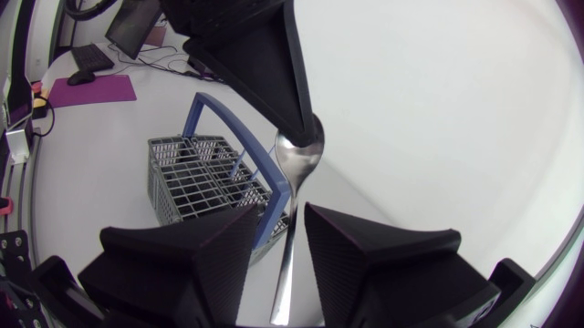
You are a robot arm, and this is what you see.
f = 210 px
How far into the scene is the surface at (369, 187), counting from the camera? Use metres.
0.713
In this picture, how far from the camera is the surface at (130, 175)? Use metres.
0.335
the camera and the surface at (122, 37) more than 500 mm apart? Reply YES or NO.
YES
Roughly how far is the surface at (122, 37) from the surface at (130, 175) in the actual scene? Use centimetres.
86.9
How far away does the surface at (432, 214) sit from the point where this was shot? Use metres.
0.570
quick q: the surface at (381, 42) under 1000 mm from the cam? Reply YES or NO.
YES
